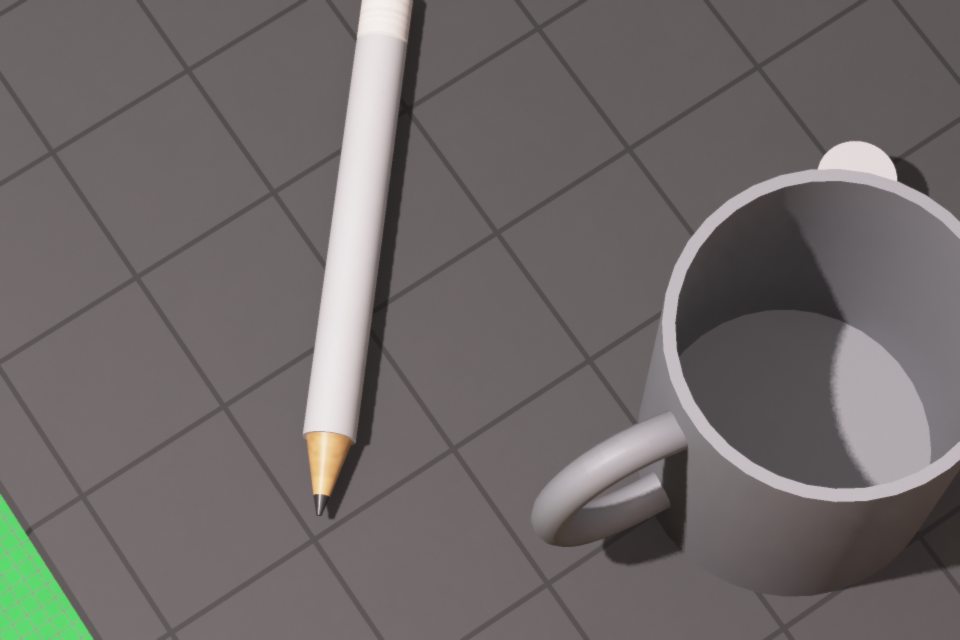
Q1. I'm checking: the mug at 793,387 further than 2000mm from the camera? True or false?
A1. False

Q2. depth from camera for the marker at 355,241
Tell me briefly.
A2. Somewhere near 690mm.

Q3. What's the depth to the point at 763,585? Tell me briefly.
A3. About 666mm.

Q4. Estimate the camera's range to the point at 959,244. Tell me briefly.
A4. About 605mm.

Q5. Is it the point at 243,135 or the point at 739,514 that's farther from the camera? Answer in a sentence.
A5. The point at 243,135 is farther.

